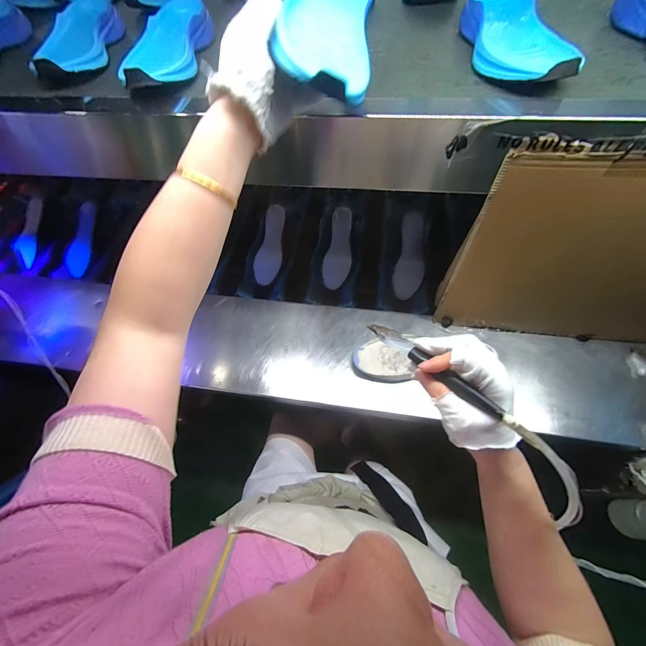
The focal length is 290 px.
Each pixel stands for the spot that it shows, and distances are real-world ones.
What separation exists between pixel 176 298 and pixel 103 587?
0.623 ft

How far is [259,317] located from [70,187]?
87.4cm

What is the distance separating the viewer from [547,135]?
0.318 meters

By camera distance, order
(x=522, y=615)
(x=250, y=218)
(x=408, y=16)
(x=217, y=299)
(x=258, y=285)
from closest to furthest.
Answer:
(x=522, y=615)
(x=408, y=16)
(x=217, y=299)
(x=258, y=285)
(x=250, y=218)

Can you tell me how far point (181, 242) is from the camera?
0.248 meters

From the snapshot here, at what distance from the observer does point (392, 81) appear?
1.223 feet

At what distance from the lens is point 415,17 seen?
491 mm

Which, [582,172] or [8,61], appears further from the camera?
[8,61]

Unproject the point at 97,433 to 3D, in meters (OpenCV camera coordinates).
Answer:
(-0.145, 0.071, 0.184)

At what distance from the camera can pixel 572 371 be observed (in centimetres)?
60.2

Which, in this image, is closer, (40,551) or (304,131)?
(40,551)

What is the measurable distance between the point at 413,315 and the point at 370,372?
0.194 m

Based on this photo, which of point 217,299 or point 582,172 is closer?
point 582,172

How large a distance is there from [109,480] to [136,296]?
0.134 metres

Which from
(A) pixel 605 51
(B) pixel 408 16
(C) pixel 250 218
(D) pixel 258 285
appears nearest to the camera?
(A) pixel 605 51

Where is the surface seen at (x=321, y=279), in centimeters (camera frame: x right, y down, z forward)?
(-0.5, -11.9, 79.0)

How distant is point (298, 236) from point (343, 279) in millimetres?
222

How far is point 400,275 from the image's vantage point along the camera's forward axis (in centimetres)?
76.3

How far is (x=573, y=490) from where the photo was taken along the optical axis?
0.237m

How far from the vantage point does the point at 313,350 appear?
25.67 inches

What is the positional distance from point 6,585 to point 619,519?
0.927 m

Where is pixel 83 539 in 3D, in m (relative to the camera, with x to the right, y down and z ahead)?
(-0.125, 0.112, 0.149)

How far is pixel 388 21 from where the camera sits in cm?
48.1
